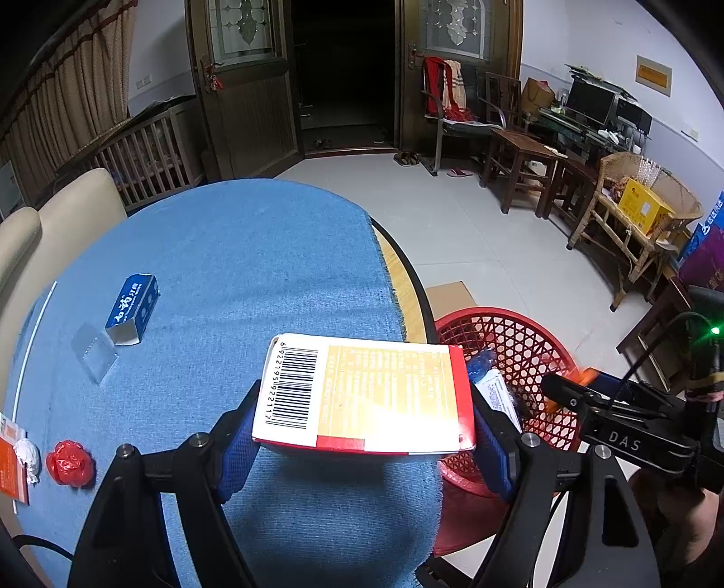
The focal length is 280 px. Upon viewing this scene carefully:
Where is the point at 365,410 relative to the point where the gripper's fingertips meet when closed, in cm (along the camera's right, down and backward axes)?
(0.2, 0.2, 3.3)

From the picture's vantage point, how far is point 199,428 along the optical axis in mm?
204

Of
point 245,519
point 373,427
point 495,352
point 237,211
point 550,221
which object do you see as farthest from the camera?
point 550,221

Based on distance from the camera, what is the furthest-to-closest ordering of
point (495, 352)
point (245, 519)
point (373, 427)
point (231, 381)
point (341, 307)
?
1. point (495, 352)
2. point (341, 307)
3. point (231, 381)
4. point (245, 519)
5. point (373, 427)

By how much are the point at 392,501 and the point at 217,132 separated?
1966 mm

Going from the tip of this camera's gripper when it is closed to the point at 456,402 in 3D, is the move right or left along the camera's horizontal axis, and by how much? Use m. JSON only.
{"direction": "right", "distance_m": 0.037}

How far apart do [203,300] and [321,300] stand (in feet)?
0.50

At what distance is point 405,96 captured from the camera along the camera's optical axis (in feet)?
6.10

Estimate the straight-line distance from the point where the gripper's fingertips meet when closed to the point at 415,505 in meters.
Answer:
0.12

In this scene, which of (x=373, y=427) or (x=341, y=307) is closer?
(x=373, y=427)

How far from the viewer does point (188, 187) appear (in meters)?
1.64

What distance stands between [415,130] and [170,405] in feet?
8.67

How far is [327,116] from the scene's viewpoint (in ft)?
10.01

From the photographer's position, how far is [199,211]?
46.3 centimetres

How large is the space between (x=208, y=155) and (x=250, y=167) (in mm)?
341

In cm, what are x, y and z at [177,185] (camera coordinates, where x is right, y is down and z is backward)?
(-140.1, -94.9, -161.6)

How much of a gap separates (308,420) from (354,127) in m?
3.78

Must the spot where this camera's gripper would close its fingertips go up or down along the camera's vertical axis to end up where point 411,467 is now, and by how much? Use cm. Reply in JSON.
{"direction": "down", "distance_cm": 8.4}

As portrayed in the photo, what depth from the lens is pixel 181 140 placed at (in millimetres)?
1368

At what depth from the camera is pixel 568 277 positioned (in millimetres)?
1196

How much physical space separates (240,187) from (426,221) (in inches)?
46.84

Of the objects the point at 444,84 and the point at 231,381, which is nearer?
the point at 231,381

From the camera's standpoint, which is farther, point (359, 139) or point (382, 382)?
point (359, 139)

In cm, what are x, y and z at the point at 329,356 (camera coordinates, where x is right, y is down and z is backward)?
(-1.3, 1.8, -11.1)

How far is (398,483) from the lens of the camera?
0.583 feet

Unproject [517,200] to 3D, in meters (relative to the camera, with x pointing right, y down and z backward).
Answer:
(1.138, -0.803, -1.688)

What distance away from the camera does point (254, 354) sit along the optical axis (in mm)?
255
